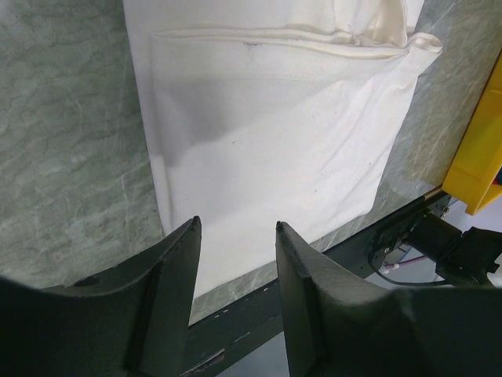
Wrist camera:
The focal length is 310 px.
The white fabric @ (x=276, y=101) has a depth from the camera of 20.8 cm.
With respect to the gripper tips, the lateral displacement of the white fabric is 2.3 cm right.
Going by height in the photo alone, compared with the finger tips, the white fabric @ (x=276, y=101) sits higher.
